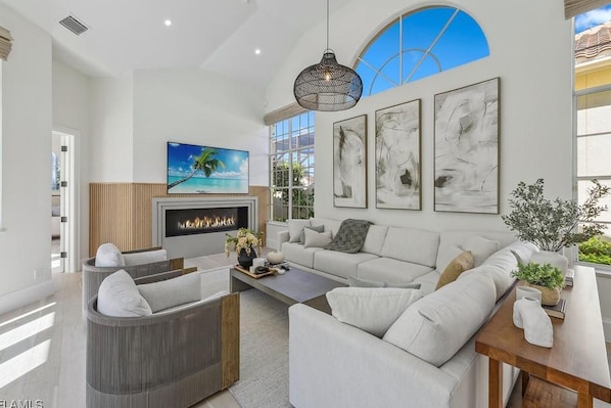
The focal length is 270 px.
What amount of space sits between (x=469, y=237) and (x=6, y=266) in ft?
17.2

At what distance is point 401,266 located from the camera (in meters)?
3.32

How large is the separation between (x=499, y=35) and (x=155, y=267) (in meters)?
4.48

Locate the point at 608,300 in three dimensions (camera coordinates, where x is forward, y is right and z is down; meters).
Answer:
(2.60, 2.80, 0.89)

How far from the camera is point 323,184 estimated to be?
5175mm

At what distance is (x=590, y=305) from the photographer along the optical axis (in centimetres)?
151

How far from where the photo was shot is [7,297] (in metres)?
2.99

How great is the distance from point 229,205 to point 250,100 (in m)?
2.49

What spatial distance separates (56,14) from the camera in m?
3.21

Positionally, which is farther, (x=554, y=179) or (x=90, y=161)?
(x=90, y=161)

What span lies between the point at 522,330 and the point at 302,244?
3484 millimetres

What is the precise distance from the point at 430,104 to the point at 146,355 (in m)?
4.01

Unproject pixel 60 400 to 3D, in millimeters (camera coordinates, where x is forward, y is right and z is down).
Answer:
(1773, -1613, 1289)

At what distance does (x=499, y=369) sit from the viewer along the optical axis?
1155 mm

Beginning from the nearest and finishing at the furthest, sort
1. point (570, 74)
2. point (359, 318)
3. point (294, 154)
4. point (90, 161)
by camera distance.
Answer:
point (359, 318) < point (570, 74) < point (90, 161) < point (294, 154)

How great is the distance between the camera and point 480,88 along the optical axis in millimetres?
3225

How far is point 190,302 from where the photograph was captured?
2176mm

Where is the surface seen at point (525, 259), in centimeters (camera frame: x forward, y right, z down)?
(222, 176, 44)

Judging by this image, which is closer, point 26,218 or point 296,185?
point 26,218

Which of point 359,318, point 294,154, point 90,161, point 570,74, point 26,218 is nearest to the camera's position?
point 359,318

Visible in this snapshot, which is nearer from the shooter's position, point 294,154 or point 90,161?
point 90,161

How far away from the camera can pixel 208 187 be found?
221 inches

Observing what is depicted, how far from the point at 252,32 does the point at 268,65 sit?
0.98m
